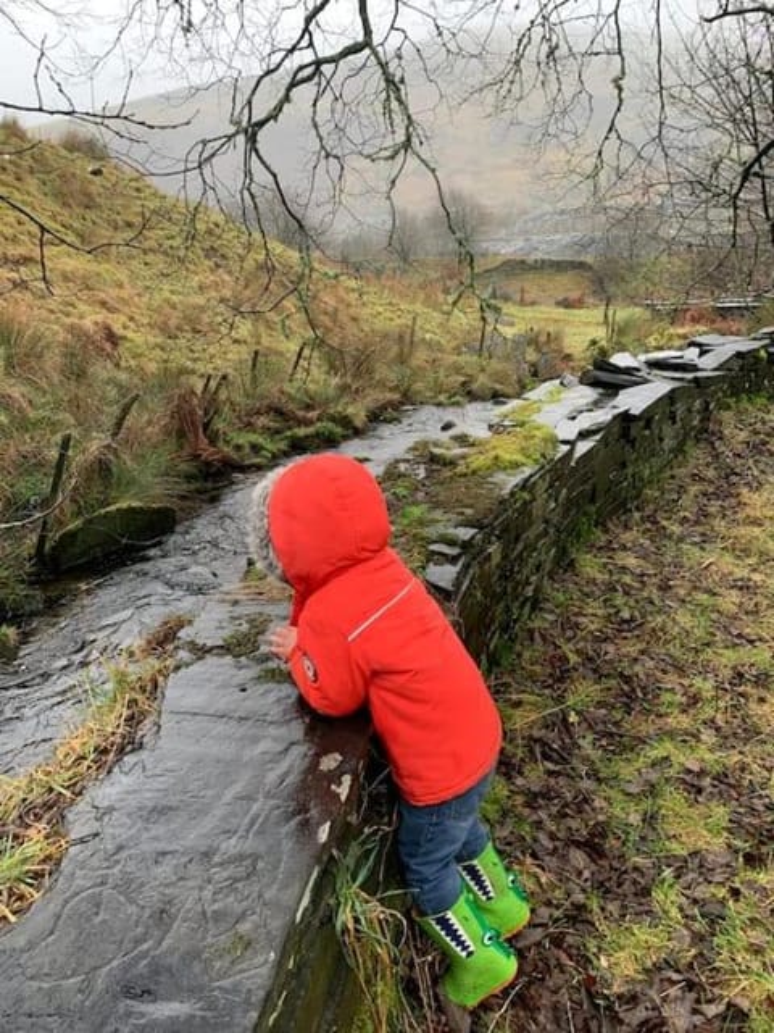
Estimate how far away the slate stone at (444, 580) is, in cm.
310.4
